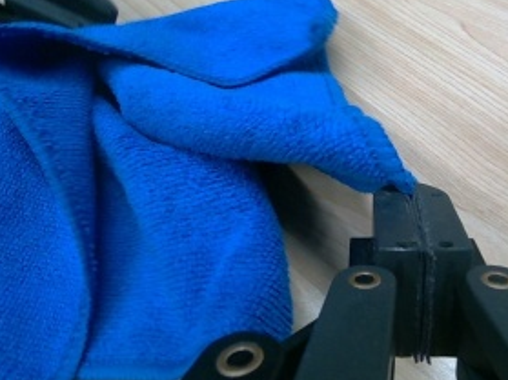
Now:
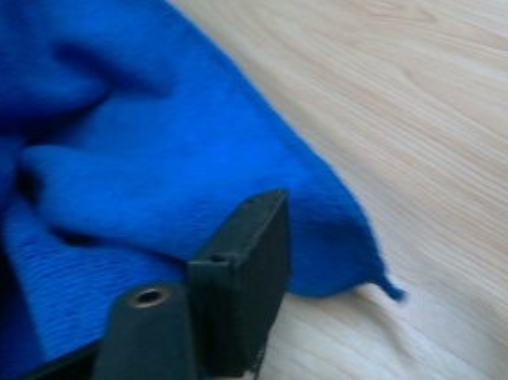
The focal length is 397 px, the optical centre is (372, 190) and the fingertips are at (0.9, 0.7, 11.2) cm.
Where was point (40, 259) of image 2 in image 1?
[139, 150]
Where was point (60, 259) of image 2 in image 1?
[157, 151]
